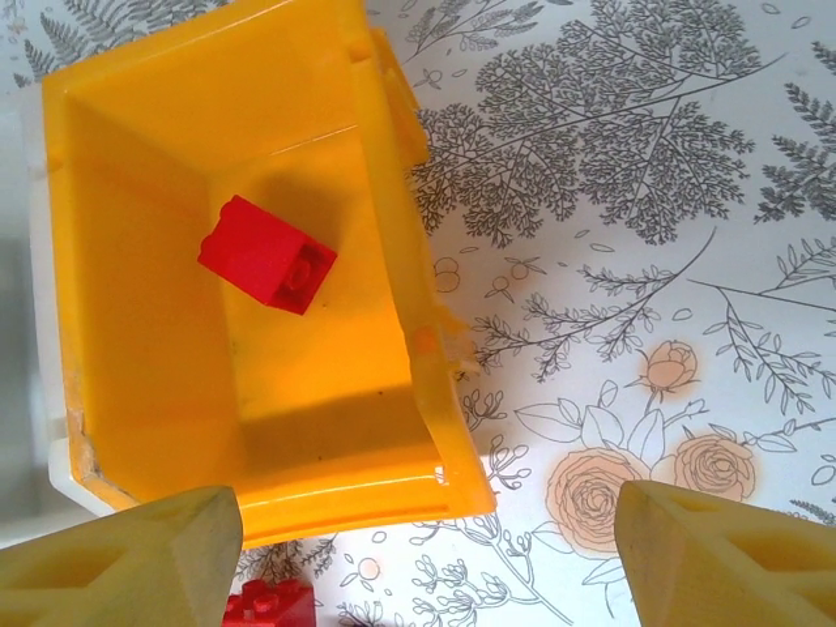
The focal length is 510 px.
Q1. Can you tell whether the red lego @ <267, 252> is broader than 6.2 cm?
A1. no

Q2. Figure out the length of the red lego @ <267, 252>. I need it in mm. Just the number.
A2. 49

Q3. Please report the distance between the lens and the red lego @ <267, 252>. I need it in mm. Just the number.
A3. 198

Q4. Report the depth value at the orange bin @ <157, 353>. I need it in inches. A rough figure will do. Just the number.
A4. 7

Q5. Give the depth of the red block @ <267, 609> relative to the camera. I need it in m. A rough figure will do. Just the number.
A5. 0.19

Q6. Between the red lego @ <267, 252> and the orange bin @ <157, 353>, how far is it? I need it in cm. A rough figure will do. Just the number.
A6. 6

